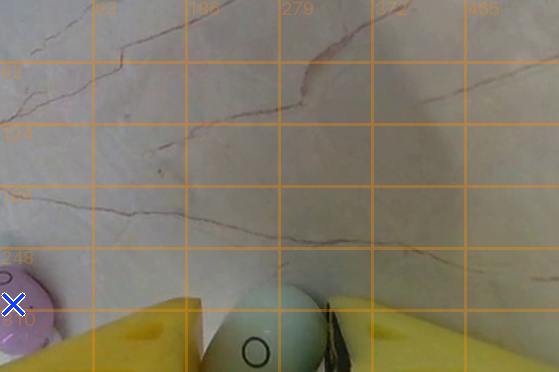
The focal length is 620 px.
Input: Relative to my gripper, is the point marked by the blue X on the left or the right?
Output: left
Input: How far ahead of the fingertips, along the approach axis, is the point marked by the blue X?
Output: 0.034 meters
